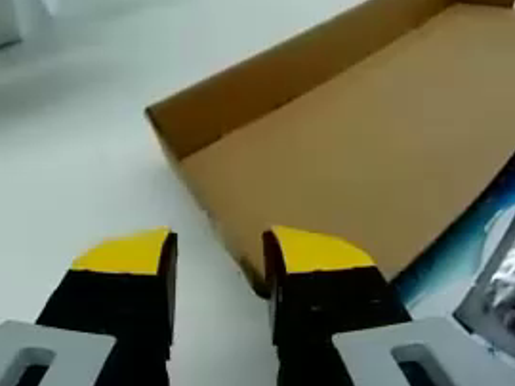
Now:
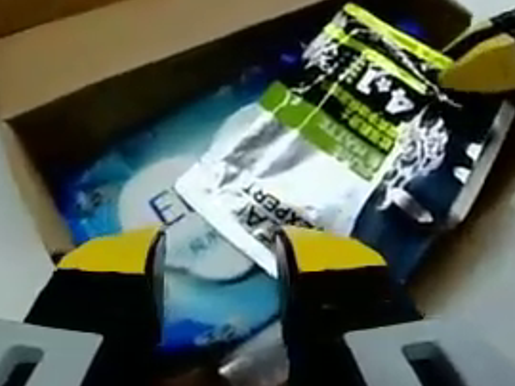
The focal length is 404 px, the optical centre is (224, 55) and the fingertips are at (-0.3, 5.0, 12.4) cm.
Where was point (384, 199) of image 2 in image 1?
out of view
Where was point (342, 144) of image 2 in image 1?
out of view
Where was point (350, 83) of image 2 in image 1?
out of view
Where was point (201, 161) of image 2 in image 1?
[476, 281]
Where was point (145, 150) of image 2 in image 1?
[419, 283]
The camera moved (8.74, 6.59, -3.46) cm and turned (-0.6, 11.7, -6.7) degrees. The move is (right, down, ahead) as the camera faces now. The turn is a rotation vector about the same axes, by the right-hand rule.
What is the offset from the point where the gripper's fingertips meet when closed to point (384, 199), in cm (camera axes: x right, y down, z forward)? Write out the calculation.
Same point in image 1: out of view, so can't triangulate
Depth by eye ≈ 17.6 cm
Right of the camera ≈ 7.7 cm
Down from the camera ≈ 7.0 cm
Offset = (right, down, depth) - fingertips = (7.7, 7.0, 17.6) - (-0.3, 5.0, 12.4) = (8.0, 2.0, 5.2) cm
If I closed now, would that point be between the fingertips? no
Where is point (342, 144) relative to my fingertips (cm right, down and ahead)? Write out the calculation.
Same point in image 1: out of view, so can't triangulate
Depth by eye ≈ 19.7 cm
Right of the camera ≈ 6.0 cm
Down from the camera ≈ 4.5 cm
Offset = (right, down, depth) - fingertips = (6.0, 4.5, 19.7) - (-0.3, 5.0, 12.4) = (6.3, -0.5, 7.3) cm
If I closed now, would that point be between the fingertips? no
